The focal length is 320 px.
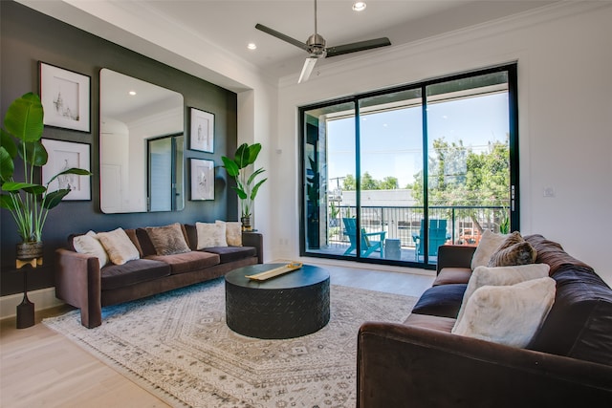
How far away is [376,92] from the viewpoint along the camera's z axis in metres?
5.21

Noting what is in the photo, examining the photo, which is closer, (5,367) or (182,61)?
(5,367)

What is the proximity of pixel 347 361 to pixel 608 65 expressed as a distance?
427 cm

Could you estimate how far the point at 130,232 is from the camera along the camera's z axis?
13.2 ft

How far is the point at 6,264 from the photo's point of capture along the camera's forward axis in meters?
3.22

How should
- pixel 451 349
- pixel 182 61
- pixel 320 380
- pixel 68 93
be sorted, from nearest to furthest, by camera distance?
pixel 451 349, pixel 320 380, pixel 68 93, pixel 182 61

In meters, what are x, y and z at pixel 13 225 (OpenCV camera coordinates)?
(-2.97, 0.22, 3.27)

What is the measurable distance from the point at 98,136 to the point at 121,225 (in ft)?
3.76

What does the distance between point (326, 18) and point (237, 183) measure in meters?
2.90

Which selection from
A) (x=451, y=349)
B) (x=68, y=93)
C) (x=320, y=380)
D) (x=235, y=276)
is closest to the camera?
(x=451, y=349)

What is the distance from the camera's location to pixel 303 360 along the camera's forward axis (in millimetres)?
2252

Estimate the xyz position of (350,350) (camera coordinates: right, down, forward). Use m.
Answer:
(0.33, 1.09, 2.41)

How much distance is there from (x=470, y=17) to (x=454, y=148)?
167 cm

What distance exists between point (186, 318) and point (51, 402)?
50.3 inches

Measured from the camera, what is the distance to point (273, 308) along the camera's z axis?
2.57 m

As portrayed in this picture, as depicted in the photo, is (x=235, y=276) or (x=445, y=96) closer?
(x=235, y=276)

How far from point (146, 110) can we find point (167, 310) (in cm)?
278

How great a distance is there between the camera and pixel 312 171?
239 inches

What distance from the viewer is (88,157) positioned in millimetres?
3818

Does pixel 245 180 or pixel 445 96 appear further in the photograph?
pixel 245 180

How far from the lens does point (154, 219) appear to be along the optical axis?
15.2ft

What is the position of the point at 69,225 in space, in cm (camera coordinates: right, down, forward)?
(-272, 25, 369)

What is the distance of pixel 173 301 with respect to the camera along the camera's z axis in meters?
3.62
